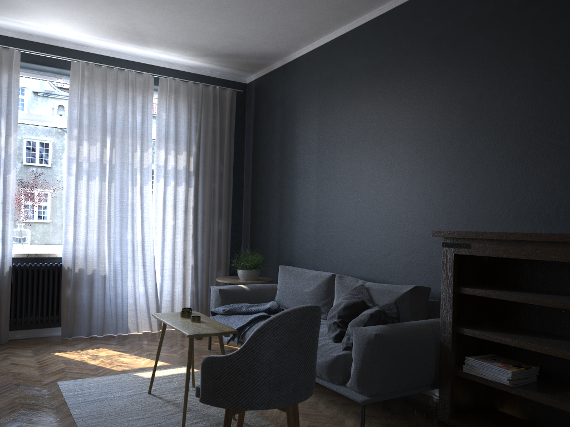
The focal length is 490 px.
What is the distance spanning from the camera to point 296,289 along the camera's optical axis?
431cm

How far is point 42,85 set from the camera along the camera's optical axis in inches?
202

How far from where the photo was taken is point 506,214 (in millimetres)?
3044

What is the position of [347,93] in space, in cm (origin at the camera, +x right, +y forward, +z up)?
(56, 443, 115)

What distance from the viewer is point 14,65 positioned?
15.3 ft

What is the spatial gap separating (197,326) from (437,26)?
2676 mm

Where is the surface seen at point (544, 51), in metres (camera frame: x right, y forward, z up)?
(1.51, 2.87, 0.99)

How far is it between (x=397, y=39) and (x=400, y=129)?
729 mm

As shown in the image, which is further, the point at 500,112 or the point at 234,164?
the point at 234,164

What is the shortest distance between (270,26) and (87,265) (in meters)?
2.94

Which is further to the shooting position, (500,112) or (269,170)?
(269,170)

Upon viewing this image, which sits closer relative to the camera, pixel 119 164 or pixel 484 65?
pixel 484 65

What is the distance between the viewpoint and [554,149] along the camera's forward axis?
9.19 ft

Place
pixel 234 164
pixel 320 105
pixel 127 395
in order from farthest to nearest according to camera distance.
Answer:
pixel 234 164, pixel 320 105, pixel 127 395

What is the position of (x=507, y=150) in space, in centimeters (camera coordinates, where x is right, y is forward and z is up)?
(138, 305, 44)

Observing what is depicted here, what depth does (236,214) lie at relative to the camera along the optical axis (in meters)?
6.07

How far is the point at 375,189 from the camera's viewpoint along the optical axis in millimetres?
4069

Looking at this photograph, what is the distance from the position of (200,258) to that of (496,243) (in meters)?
3.69

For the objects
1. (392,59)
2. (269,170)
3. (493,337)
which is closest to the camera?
(493,337)

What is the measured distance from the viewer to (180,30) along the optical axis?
15.3 ft

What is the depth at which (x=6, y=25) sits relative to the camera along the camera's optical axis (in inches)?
183

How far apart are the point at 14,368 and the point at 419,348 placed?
3.08m

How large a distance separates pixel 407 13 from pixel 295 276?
2.35 meters
